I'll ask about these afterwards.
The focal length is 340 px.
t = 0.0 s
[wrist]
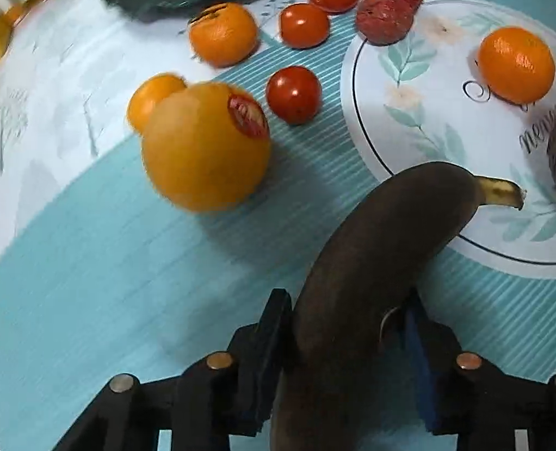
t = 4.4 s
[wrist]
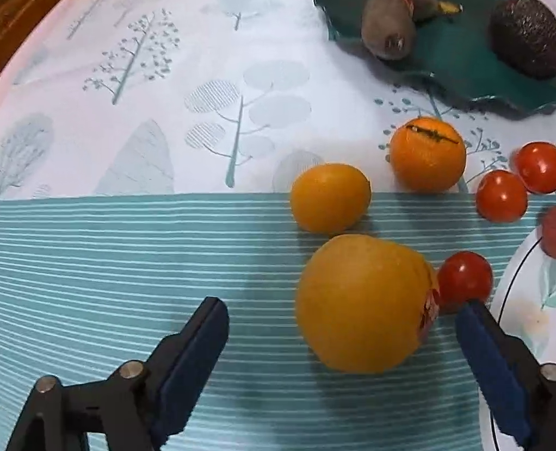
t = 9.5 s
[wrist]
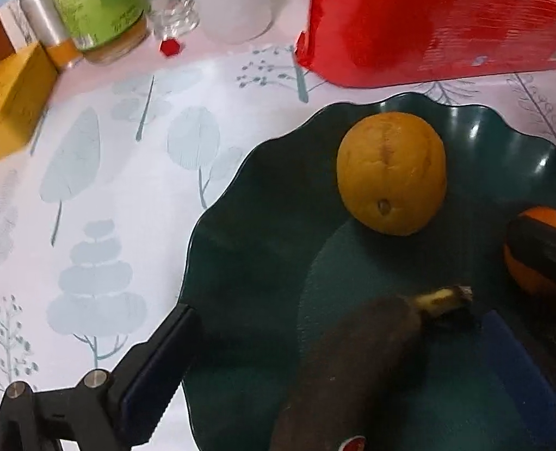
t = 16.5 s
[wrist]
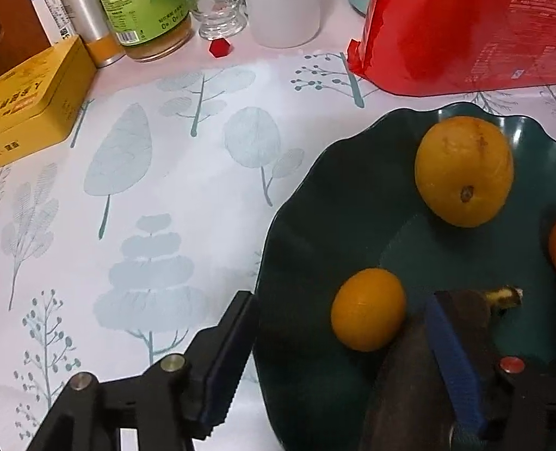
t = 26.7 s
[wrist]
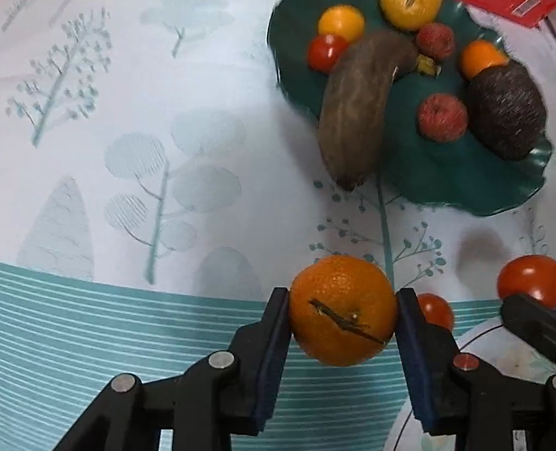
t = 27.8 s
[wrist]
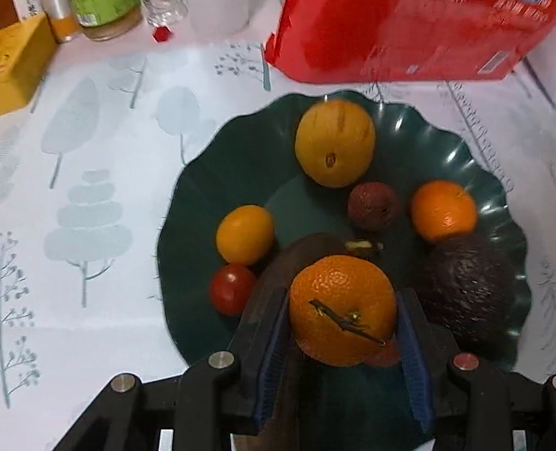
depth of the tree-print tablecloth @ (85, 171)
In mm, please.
222 mm.

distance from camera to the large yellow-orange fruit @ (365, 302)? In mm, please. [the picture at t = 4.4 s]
97 mm.

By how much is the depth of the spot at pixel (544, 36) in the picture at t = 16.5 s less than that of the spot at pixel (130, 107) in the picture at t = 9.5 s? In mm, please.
82 mm.

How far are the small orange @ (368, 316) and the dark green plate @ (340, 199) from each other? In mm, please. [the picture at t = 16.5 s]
61 mm.

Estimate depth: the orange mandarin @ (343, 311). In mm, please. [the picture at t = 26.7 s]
104 mm.

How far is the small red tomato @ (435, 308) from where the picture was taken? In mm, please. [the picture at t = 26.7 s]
148 mm.

